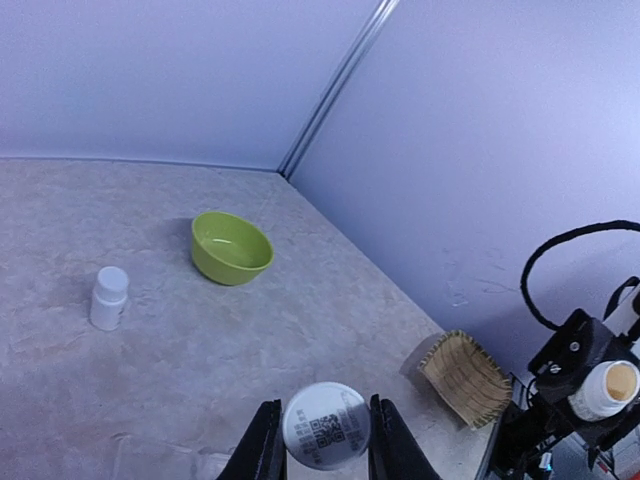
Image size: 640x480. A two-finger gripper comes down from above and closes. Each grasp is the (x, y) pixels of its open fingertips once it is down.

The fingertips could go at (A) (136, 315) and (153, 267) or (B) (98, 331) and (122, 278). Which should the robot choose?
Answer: B

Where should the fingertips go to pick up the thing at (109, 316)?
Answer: [[81, 295], [135, 308]]

